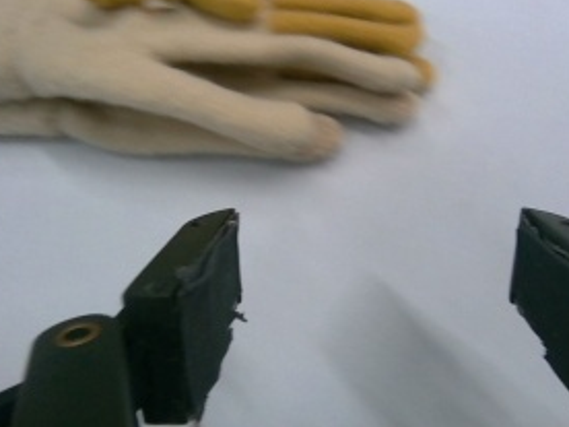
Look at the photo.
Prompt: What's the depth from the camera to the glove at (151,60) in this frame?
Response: 16.8 cm, roughly.

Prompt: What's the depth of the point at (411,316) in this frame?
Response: 13.6 cm, roughly.

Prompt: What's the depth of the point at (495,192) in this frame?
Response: 15.8 cm, roughly.

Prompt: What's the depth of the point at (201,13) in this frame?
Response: 17.4 cm, roughly.

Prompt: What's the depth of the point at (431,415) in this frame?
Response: 11.9 cm, roughly.

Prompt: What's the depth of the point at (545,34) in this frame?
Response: 21.1 cm, roughly.

